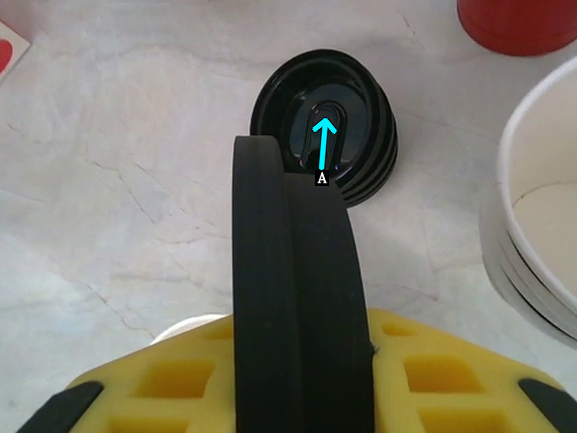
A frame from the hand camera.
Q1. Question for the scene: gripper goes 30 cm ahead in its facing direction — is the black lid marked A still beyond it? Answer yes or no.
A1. no

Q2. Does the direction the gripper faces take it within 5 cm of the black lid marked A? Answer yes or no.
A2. yes

